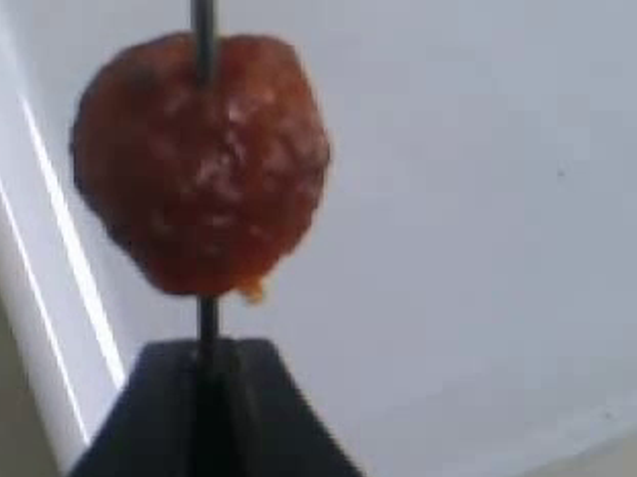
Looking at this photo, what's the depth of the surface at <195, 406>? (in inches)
~4.0 inches

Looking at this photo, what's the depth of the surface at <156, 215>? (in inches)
~3.6 inches

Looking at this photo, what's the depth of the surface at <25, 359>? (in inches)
~7.4 inches

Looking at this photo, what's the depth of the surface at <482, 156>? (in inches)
~8.4 inches

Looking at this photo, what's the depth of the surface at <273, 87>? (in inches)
~3.7 inches

